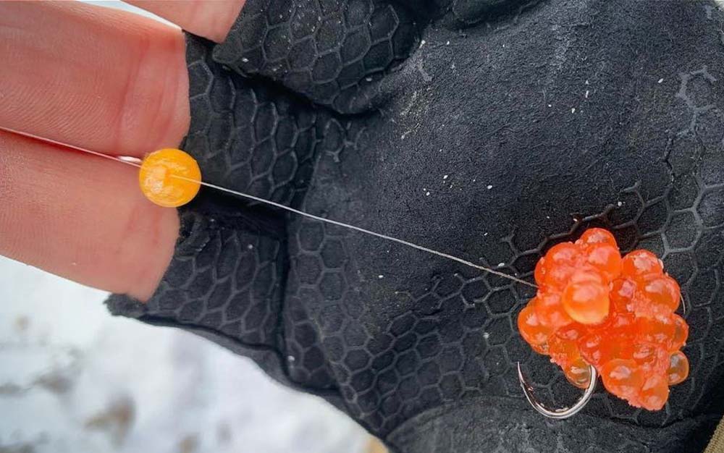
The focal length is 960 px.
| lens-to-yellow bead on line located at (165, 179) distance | 0.13 m |
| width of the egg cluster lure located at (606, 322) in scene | 0.02 m |
